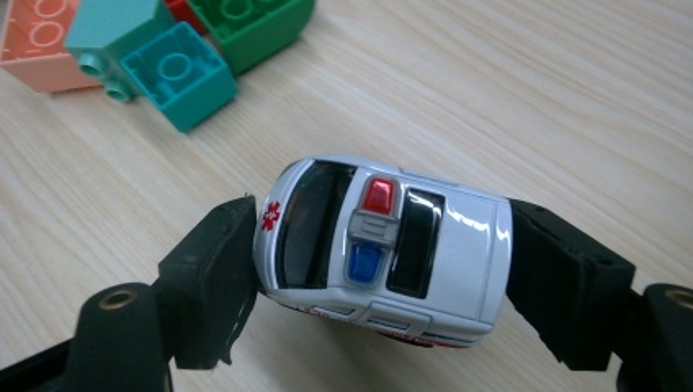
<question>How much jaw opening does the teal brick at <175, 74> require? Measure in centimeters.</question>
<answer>Just about 3.2 centimeters.</answer>
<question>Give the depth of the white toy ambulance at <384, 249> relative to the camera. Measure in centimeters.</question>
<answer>Depth: 6.5 centimeters.</answer>
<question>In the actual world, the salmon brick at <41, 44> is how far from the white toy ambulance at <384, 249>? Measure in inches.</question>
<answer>roughly 6.9 inches</answer>
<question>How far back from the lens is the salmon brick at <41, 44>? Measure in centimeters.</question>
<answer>14.8 centimeters, roughly.</answer>
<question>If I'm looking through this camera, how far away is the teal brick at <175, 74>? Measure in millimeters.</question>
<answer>The teal brick at <175, 74> sits about 149 millimeters away.</answer>
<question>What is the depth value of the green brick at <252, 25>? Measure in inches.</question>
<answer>5.7 inches.</answer>
